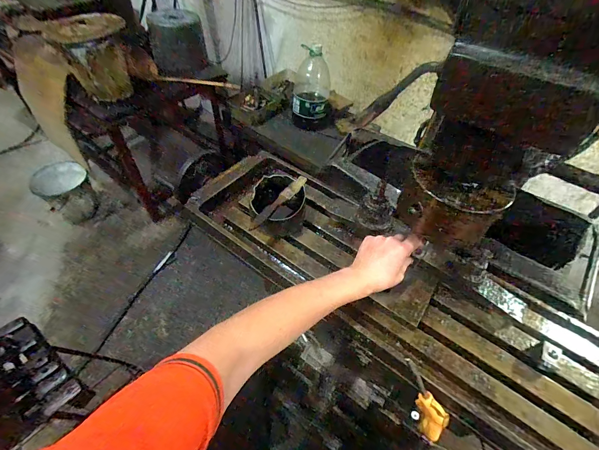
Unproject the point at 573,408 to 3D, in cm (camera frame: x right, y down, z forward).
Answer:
(37.3, 24.9, 40.7)

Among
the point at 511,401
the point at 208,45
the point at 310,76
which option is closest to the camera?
the point at 511,401

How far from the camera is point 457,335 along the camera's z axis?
0.460m

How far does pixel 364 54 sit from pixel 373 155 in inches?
45.00

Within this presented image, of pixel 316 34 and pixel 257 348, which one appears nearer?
pixel 257 348

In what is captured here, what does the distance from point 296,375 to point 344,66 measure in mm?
1627

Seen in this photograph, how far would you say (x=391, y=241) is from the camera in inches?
17.31

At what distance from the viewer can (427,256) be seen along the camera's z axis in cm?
49.6

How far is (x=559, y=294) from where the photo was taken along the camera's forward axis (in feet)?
1.633

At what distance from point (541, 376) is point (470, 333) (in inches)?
4.01

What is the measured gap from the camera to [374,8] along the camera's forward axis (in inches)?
56.10

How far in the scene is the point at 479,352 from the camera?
45.0cm

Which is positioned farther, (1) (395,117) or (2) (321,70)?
(1) (395,117)

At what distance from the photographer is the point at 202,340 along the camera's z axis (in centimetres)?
29.7

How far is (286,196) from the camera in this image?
542mm

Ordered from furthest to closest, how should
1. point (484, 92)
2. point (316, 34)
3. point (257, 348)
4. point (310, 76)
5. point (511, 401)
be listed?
point (316, 34) → point (310, 76) → point (511, 401) → point (484, 92) → point (257, 348)

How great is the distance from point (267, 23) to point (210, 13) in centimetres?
34.8

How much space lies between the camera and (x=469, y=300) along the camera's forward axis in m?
0.485

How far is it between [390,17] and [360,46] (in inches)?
7.91

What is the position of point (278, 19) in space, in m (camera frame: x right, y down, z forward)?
(-0.128, -1.260, 1.838)

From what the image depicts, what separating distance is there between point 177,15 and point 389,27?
38.92 inches

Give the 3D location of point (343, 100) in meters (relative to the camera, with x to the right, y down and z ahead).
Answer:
(0.227, -0.643, 1.550)

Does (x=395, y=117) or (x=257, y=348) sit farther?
(x=395, y=117)
